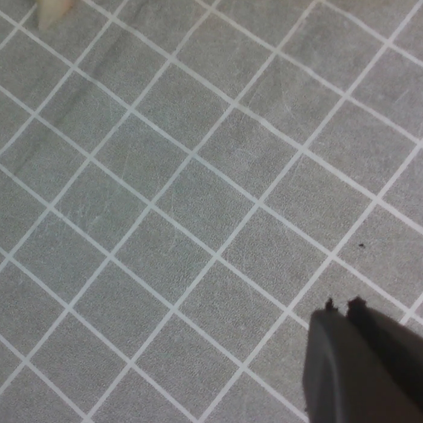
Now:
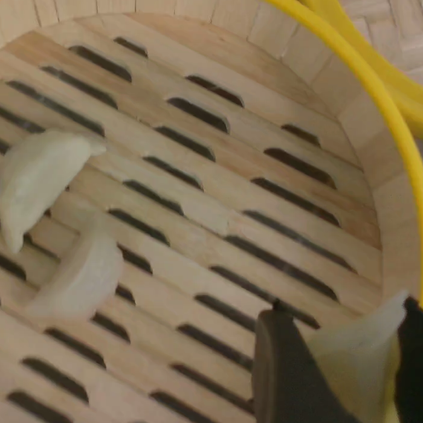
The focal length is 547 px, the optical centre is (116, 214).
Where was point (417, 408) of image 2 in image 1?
on the gripper
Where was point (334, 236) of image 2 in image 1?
out of view
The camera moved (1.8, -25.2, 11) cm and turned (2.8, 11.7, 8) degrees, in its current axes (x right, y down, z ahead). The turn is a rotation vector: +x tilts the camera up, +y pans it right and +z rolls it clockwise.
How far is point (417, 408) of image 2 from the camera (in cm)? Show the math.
In image 1: it moves with the camera, so can't triangulate
Depth ≈ 10.9 cm
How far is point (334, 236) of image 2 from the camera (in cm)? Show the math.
In image 1: out of view, so can't triangulate
Depth ≈ 25.0 cm
